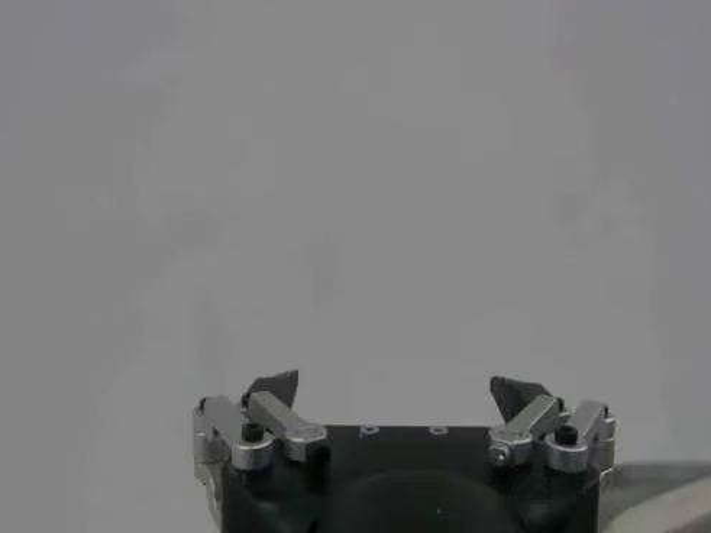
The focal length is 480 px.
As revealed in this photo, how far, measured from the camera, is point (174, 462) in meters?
0.48

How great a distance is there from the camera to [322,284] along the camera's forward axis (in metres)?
0.50

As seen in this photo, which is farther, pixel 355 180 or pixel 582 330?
pixel 582 330

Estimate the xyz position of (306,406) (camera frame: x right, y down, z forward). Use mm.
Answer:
(-52, 147, 503)

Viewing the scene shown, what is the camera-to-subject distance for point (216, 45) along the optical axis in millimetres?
462

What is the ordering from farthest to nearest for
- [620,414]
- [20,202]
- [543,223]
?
[620,414] > [543,223] > [20,202]

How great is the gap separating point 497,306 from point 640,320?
215 mm

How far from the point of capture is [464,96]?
521 mm

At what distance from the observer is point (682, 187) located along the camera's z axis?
0.61 metres

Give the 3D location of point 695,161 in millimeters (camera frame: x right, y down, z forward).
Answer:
(447, -138, 607)

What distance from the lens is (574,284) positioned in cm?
57.6

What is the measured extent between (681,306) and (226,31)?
0.65 metres

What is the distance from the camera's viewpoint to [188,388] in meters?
0.48

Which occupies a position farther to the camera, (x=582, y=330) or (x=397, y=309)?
(x=582, y=330)

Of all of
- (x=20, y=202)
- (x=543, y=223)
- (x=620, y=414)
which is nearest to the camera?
(x=20, y=202)

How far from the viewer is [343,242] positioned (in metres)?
0.50

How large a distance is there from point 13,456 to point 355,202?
40.7 cm

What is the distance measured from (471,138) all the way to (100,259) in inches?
15.76

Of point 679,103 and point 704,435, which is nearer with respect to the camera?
point 679,103

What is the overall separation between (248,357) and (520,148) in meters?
0.38

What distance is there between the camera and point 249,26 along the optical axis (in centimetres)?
46.7

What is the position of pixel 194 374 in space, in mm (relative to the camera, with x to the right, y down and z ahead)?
(-161, 108, 480)

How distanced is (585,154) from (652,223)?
136 mm
